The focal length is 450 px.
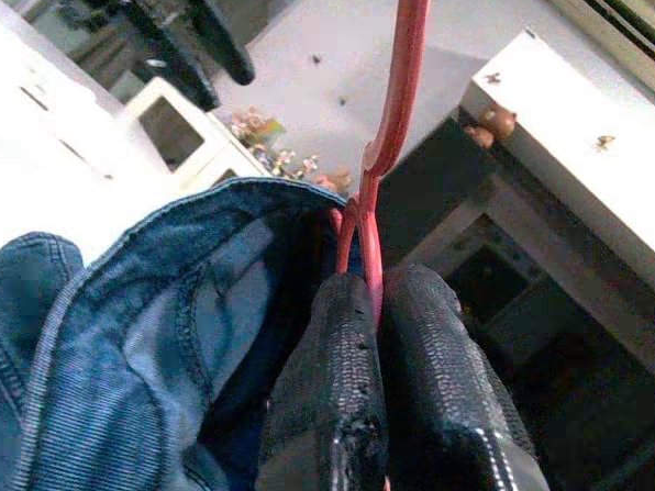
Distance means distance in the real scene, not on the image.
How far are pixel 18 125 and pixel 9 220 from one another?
0.785 feet

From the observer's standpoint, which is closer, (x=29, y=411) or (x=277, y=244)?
(x=29, y=411)

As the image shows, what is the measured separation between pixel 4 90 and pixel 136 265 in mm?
581

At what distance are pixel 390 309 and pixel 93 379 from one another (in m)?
0.105

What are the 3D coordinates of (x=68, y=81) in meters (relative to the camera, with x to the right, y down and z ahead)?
(-0.505, -0.320, 0.872)

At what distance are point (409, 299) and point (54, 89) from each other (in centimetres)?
90.7

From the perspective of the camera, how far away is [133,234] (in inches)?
5.97

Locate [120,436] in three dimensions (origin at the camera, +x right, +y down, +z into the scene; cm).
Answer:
(-6.0, 5.6, 13.1)

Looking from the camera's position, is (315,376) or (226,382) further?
(226,382)

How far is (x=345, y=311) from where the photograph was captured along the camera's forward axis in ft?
0.233

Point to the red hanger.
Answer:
[396, 112]

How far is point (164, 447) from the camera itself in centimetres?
14.1

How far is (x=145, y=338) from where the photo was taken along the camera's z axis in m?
0.163

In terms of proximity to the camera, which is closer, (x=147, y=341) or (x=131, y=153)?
(x=147, y=341)

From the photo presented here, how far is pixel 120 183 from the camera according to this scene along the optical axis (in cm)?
67.3

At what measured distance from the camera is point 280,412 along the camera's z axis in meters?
0.062

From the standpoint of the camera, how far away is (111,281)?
152mm

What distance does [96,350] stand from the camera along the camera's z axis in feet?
0.468
